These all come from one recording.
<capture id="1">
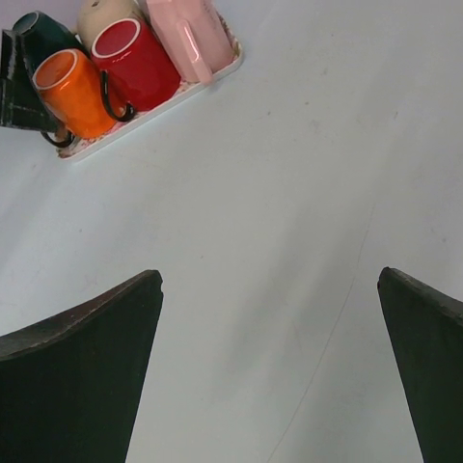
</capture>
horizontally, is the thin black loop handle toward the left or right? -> left
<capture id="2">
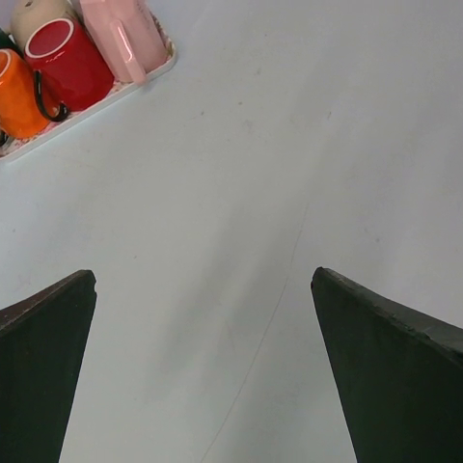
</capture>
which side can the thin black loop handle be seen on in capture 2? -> left
